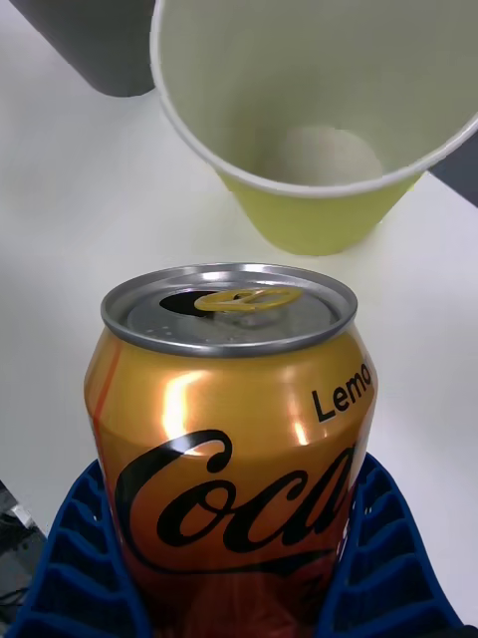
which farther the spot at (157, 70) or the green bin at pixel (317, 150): green bin at pixel (317, 150)
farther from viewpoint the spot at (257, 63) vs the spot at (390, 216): spot at (390, 216)
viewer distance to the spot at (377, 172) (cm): 42
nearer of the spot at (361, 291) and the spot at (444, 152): spot at (444, 152)
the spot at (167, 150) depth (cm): 49
